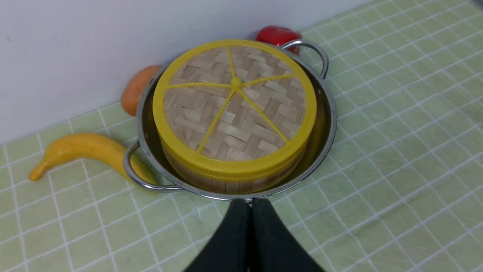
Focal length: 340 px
Q1. How wide must the gripper open to fit around the lid?
1. 21cm
2. 42cm
A1. 1. 21cm

Q2. Measure the straight-line distance from the pot @ (322, 134) to the lid @ (235, 107).
1. 13cm
2. 8cm
A2. 1. 13cm

Q3. How far back from the lens is the pot?
1. 8cm
2. 14cm
3. 26cm
4. 47cm
A3. 4. 47cm

